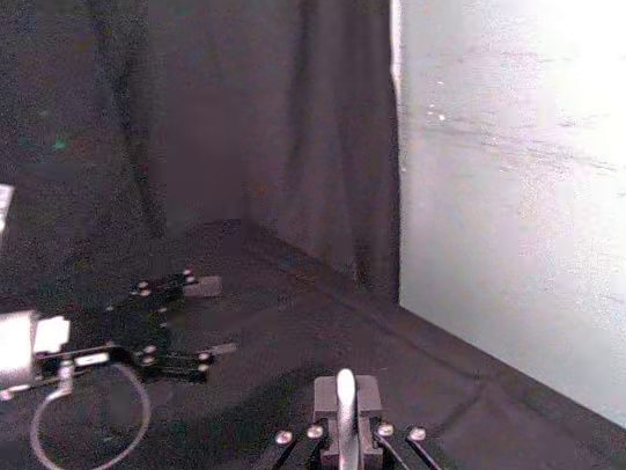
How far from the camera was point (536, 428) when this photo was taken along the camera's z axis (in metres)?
0.402

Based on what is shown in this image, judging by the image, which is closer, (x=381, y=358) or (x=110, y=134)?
(x=381, y=358)

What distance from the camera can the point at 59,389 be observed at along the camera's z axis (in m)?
0.339

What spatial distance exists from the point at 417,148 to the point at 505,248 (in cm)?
24.6

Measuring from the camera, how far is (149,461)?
1.313ft

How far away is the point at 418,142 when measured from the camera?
0.864 m

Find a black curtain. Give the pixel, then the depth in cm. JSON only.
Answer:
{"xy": [233, 90], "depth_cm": 79.7}

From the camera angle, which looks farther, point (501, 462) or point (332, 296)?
point (332, 296)

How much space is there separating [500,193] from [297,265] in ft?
1.181

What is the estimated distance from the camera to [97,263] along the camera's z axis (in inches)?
30.12

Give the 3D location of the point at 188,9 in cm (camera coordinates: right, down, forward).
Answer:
(-20.0, -36.1, 71.5)

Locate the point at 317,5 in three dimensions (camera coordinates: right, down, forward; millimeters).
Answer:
(8, -399, 775)

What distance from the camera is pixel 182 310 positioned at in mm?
613

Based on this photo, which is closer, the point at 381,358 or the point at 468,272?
the point at 381,358

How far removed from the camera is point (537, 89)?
0.657 m

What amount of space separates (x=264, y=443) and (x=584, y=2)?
2.129 feet

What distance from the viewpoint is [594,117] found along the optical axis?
0.609 meters

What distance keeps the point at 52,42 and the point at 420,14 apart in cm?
58.5
